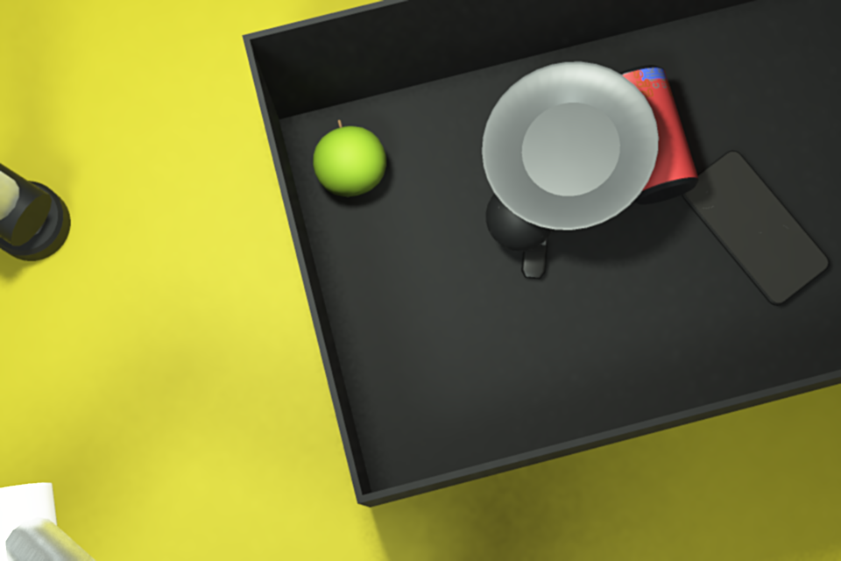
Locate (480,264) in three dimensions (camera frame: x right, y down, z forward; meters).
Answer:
(0.059, -0.016, 1.261)

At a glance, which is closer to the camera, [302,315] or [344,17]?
[344,17]

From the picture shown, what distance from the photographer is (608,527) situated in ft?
3.990

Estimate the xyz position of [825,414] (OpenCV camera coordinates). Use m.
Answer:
(0.389, 0.128, 1.235)

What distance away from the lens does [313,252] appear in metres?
1.265

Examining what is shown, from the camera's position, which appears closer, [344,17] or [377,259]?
[344,17]

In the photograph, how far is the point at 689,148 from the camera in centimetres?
128.2

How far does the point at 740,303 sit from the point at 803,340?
0.228 ft

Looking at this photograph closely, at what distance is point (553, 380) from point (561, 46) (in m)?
0.337

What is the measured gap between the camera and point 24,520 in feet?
2.772

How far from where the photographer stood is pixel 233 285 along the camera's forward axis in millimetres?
1262

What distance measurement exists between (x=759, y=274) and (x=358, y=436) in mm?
418

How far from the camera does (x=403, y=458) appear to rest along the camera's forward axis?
4.024 ft

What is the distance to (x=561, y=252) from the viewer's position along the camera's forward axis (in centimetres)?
126.3

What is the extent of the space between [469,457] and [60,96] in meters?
0.547

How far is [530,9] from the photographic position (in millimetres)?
1174
